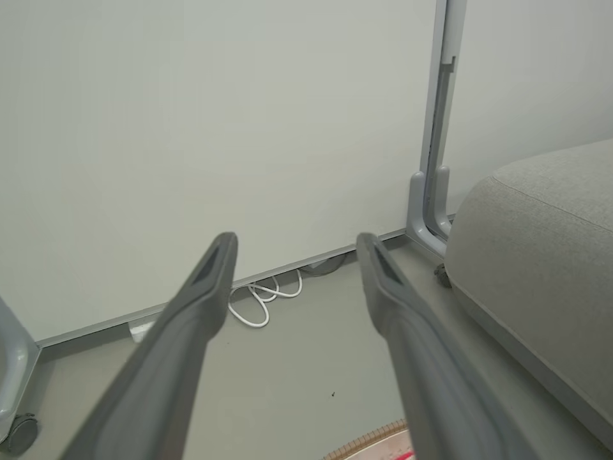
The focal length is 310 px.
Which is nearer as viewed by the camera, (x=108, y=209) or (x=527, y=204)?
(x=527, y=204)

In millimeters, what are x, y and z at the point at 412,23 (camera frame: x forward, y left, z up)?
(615, -217, 422)

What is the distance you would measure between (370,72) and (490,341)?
61.0 cm

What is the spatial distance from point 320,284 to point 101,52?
66.7 centimetres

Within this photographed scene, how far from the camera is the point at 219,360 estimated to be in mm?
670

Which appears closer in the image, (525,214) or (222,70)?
(525,214)

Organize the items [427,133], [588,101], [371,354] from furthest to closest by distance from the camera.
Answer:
[588,101], [427,133], [371,354]

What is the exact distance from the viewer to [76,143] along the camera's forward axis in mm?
507

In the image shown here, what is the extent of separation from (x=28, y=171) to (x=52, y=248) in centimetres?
15.1

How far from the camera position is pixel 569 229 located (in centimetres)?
40.7

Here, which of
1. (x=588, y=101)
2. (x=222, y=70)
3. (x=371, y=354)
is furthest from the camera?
(x=588, y=101)

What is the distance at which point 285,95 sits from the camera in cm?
59.4

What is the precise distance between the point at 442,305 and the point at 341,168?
40.0cm

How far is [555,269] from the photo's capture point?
42.0 centimetres

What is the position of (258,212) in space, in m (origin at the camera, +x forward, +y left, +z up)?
(0.694, 0.104, 0.039)

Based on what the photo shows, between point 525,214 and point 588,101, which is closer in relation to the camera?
point 525,214

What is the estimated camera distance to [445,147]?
31.51 inches

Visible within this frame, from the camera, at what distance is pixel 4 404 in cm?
53.2

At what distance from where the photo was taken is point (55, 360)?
0.699 metres

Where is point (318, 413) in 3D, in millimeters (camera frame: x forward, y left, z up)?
(562, -23, -327)

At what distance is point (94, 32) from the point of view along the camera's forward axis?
0.448m

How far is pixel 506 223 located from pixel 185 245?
1.972 ft

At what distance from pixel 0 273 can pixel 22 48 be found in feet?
1.313
